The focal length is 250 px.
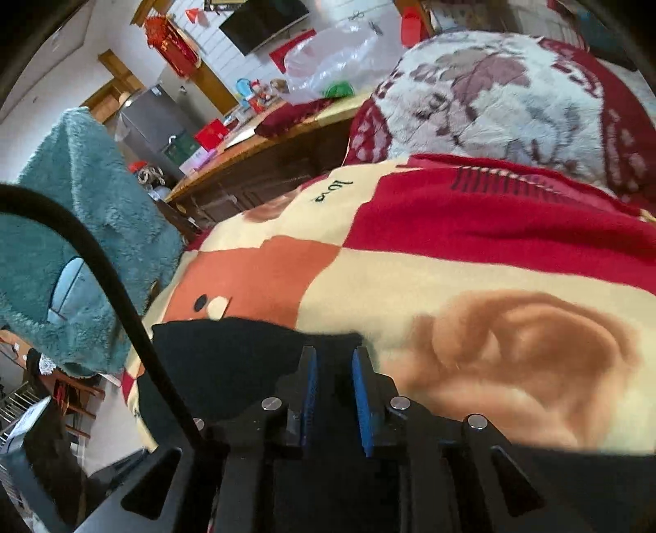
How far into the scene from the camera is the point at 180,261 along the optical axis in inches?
16.76

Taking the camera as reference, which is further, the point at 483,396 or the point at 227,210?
the point at 227,210

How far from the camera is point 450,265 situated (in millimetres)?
171

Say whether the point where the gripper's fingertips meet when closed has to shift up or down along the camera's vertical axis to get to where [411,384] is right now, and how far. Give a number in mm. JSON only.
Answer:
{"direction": "down", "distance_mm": 20}

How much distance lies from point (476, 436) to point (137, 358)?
1.560 feet

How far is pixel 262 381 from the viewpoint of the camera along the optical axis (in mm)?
163

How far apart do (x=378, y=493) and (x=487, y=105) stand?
37.3 centimetres

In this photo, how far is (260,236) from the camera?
0.32m

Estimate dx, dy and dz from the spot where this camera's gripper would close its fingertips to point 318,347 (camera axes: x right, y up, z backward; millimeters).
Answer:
(-9, -1, -35)

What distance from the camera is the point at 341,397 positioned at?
139 millimetres

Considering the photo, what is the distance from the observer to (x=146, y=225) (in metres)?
0.36

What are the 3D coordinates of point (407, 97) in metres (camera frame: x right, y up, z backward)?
(0.106, 0.264, -0.260)

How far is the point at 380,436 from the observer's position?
2.69 inches

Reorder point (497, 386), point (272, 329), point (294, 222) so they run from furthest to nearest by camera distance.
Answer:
point (294, 222)
point (272, 329)
point (497, 386)

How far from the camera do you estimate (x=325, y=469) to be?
0.12m

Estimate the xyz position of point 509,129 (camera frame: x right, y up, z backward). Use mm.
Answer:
(203, 182, -187)

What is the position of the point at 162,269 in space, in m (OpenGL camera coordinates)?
(-0.301, 0.038, -0.384)

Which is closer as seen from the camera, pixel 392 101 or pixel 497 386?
pixel 497 386

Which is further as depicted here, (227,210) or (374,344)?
(227,210)

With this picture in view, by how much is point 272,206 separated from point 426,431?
353 mm

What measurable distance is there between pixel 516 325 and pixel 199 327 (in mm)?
254

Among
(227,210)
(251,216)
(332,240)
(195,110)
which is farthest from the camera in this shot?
(195,110)

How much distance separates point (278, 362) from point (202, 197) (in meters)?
1.25

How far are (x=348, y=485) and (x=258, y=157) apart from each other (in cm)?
85.8

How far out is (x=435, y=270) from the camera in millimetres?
172

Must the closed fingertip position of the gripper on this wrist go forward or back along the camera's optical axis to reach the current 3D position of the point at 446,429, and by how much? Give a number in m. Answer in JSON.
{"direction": "back", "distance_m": 0.061}

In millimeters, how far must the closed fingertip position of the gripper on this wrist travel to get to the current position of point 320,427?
44
